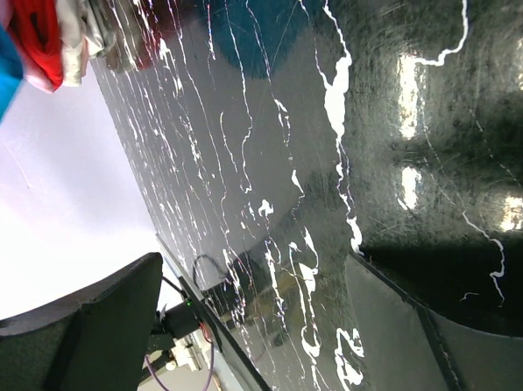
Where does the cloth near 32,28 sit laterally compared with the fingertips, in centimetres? left 25.8
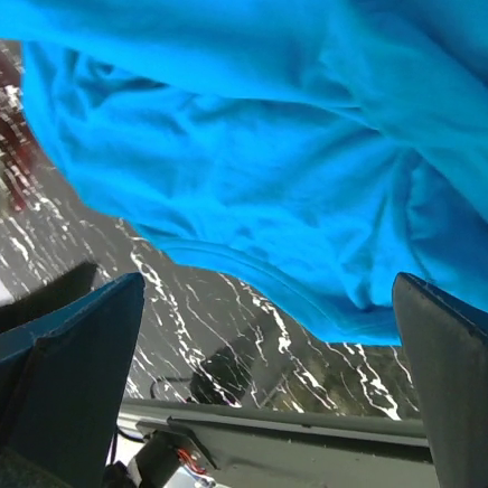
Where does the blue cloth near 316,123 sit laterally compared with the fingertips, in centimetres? right 2.4
